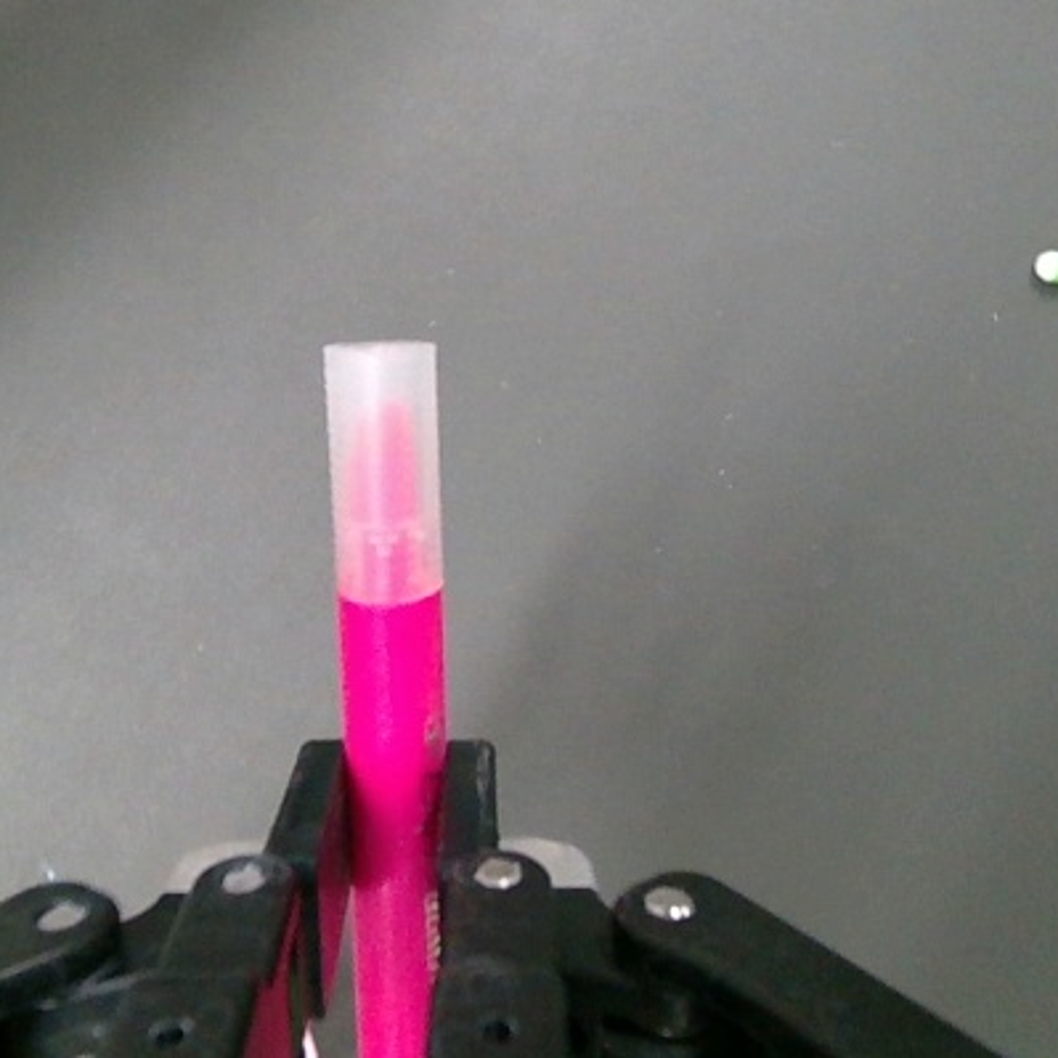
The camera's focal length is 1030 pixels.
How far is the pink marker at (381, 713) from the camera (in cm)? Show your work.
Real span ≈ 1.5 cm
Edges: (344, 715), (447, 711)
Span in pixels = √((447 - 344)² + (715 - 711)²) = 103 px
Distance from the camera = focal length · real span / span in pixels = 1030 · 1.5 / 103 = 15.0 cm
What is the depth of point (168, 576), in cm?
45.6
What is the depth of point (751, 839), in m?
0.470
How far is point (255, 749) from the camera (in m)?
0.448
